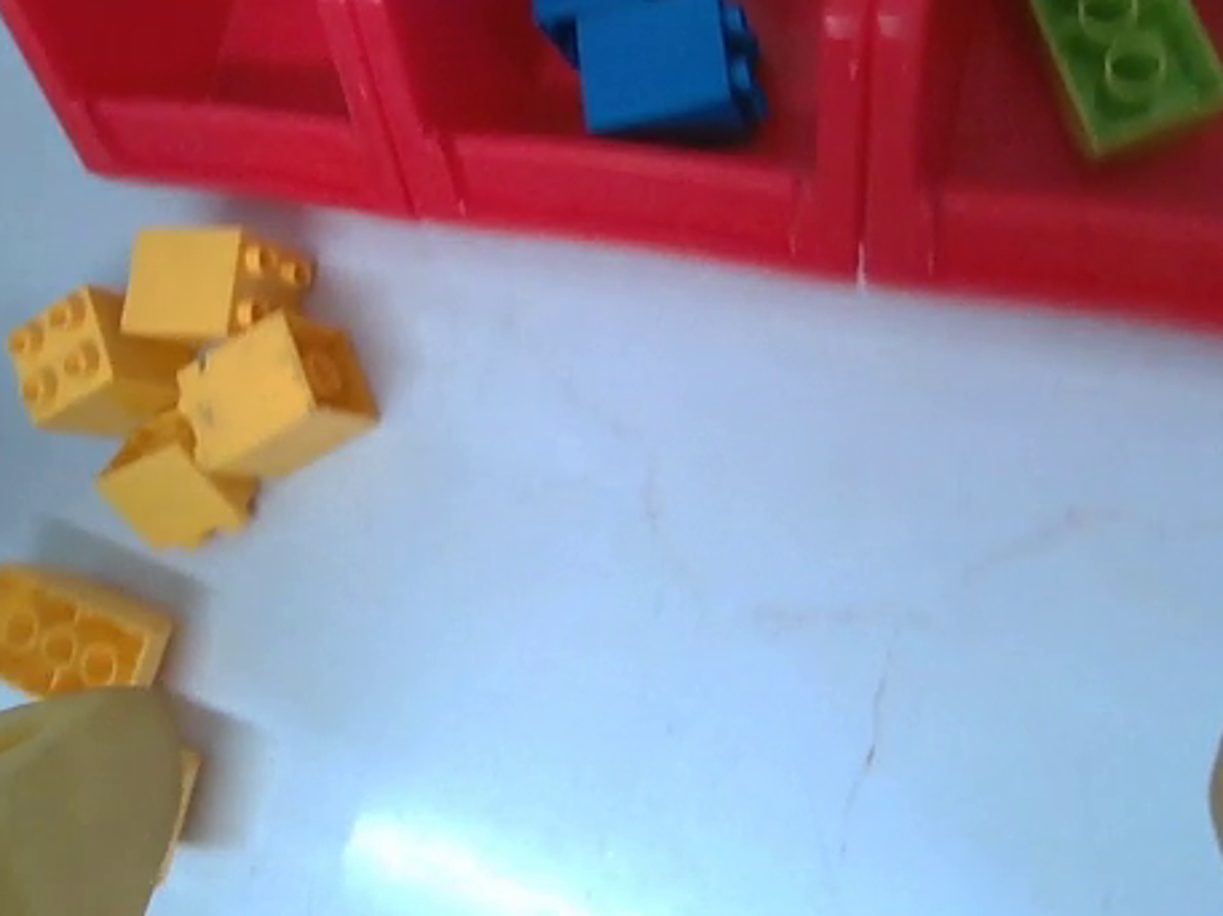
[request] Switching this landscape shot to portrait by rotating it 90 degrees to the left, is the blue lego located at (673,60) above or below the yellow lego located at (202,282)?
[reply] above
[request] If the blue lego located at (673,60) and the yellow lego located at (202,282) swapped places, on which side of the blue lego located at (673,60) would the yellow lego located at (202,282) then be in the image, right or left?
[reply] right
